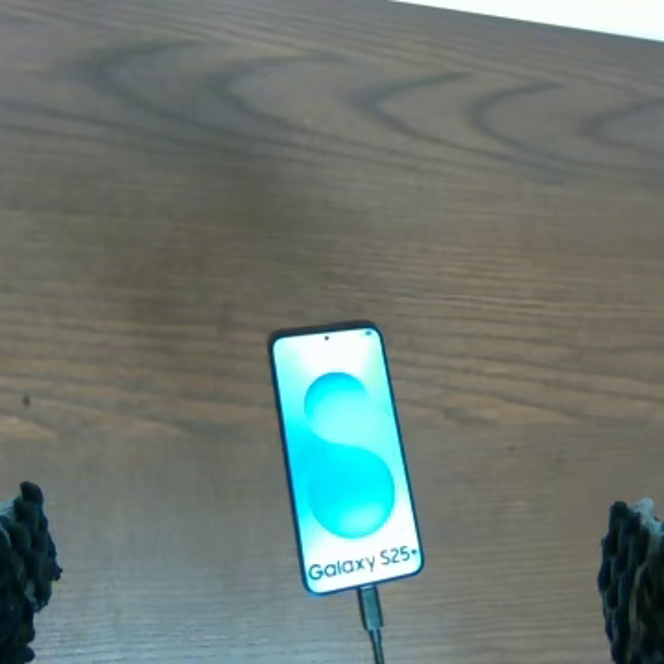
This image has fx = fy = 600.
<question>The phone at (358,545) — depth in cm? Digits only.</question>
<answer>35.7</answer>
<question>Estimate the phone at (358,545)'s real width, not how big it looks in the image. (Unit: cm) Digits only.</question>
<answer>7.4</answer>
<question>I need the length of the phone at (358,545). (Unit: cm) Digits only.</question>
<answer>15.8</answer>
